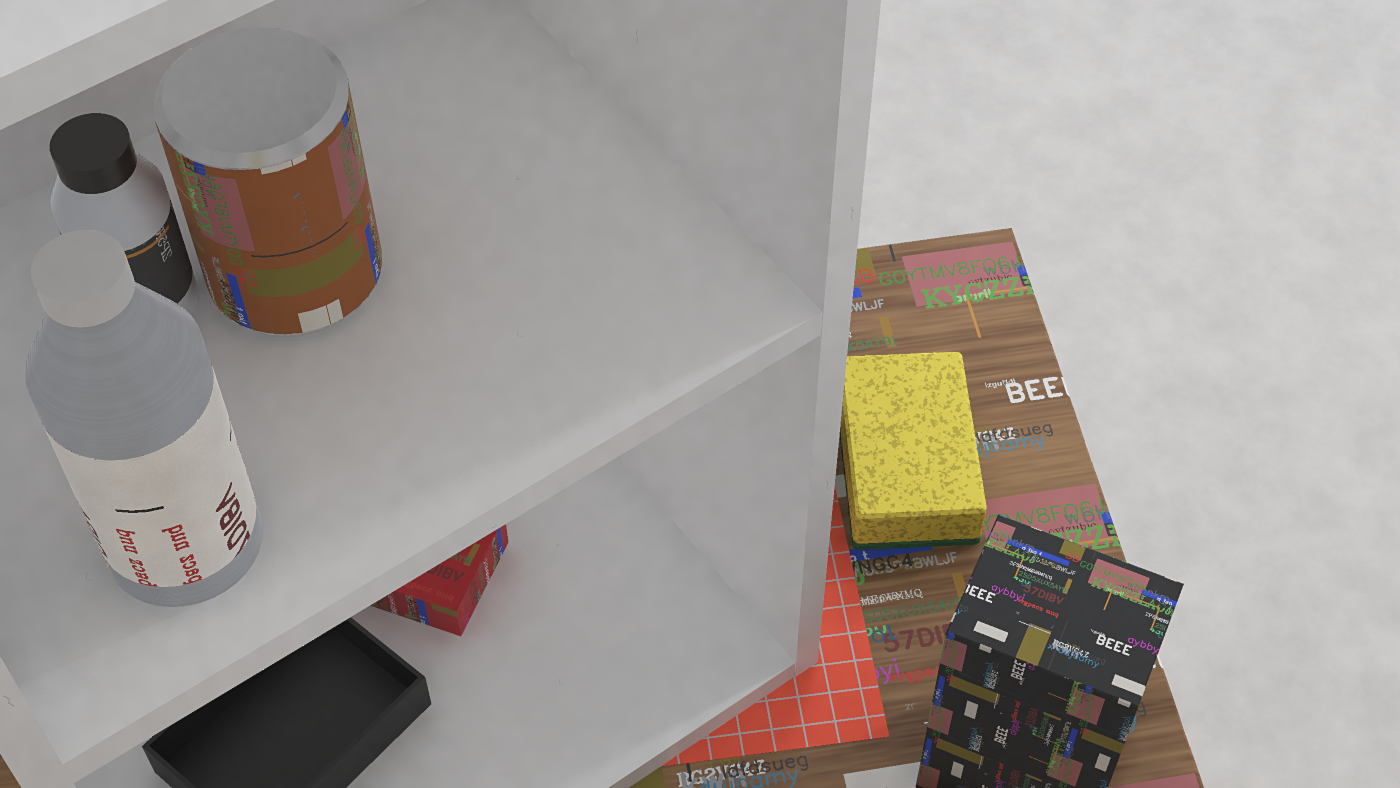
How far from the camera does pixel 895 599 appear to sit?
1.145m

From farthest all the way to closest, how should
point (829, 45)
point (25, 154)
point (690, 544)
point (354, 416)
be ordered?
point (690, 544) > point (25, 154) > point (354, 416) > point (829, 45)

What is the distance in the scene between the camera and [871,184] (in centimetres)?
251.4

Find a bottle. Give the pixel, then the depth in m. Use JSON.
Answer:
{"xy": [121, 203], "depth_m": 0.787}

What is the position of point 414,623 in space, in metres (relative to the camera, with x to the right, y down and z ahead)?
(-0.156, 0.125, 1.118)

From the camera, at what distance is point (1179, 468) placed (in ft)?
7.444

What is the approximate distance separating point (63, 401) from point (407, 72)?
0.309m

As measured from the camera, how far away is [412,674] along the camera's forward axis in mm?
1068

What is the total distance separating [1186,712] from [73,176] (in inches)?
61.56

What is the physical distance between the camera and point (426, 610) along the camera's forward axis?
1.102 m

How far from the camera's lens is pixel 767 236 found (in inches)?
34.00

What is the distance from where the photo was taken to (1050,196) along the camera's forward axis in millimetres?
2502

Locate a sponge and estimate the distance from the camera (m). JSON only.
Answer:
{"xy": [910, 452], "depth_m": 1.159}

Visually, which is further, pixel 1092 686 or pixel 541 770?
pixel 541 770

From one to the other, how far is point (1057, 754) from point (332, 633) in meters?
0.394

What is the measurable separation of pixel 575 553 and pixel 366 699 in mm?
142

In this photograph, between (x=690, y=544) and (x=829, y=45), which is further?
(x=690, y=544)

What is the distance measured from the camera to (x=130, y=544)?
2.420 ft

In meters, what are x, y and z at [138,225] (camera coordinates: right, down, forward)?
(-0.217, -0.065, 0.794)
